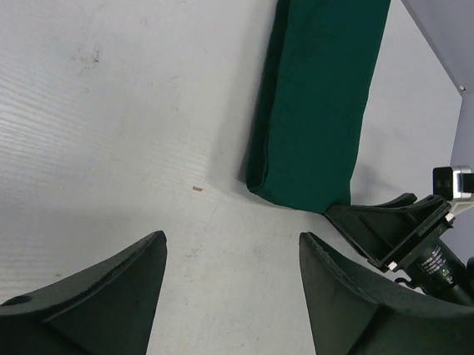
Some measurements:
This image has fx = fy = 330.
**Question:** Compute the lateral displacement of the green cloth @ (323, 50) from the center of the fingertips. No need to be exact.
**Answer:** right 8 cm

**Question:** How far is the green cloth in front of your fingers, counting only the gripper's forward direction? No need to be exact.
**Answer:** 25 cm

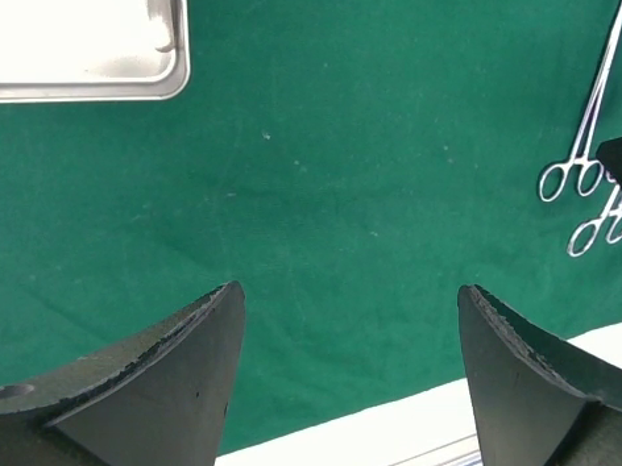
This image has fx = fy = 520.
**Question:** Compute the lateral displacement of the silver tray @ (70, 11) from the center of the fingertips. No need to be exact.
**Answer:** left 12 cm

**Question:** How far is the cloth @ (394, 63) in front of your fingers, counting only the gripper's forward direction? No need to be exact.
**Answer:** 17 cm

